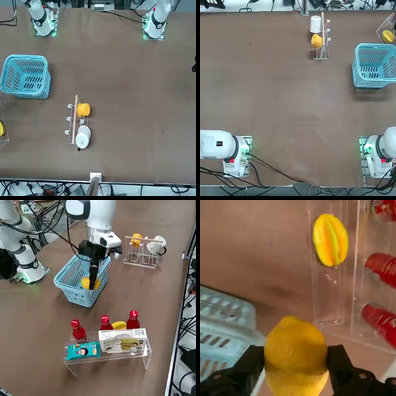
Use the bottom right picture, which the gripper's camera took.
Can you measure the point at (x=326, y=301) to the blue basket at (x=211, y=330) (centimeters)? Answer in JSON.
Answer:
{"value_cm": 28.5}
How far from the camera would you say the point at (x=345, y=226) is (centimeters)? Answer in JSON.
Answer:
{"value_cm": 35.6}
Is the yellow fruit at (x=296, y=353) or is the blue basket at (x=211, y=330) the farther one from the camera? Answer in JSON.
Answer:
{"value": "blue basket"}
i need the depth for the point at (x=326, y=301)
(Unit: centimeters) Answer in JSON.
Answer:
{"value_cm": 41.8}
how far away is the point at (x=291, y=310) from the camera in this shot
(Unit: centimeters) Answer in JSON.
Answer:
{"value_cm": 41.0}
